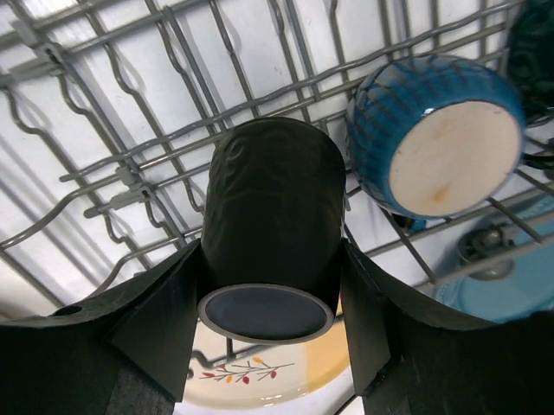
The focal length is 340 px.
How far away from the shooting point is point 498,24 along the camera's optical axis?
0.198m

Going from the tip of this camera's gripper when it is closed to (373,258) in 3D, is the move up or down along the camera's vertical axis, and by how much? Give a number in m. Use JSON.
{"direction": "down", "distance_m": 0.027}

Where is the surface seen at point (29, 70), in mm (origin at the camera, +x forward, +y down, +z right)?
(172, -69, -129)

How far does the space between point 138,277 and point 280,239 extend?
0.046m

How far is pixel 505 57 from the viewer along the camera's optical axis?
20.6 cm

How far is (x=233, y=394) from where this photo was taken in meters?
0.352

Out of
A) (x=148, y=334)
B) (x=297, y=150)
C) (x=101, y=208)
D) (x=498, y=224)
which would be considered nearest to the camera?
(x=148, y=334)

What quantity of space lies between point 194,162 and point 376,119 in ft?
0.376

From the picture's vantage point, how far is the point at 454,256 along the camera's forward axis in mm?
303

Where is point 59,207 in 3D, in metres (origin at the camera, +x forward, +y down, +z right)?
(0.203, 0.001, -0.135)

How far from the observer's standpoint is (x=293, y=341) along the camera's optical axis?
5.44 inches

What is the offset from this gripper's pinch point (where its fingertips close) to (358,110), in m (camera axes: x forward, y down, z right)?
(0.028, -0.068, 0.044)

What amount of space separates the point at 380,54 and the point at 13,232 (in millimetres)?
257

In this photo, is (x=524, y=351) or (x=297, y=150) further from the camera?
(x=297, y=150)

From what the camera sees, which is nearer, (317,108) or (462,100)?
(462,100)

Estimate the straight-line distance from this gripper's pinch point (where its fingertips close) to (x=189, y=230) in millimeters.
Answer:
110

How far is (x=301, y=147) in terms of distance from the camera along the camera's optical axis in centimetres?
14.3

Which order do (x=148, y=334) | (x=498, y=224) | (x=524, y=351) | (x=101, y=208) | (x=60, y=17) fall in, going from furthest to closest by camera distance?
(x=101, y=208), (x=498, y=224), (x=60, y=17), (x=148, y=334), (x=524, y=351)

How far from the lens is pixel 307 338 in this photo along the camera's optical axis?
0.445ft

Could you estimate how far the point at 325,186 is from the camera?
138 mm

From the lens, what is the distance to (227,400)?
356mm

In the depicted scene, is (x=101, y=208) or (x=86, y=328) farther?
(x=101, y=208)

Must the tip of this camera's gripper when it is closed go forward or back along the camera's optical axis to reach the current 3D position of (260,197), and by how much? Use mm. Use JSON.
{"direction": "back", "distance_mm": 24}

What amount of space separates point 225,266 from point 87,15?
0.479 feet

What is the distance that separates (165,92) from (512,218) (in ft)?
0.679

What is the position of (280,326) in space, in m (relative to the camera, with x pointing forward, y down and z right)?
(0.129, 0.046, -0.001)

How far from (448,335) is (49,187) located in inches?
9.28
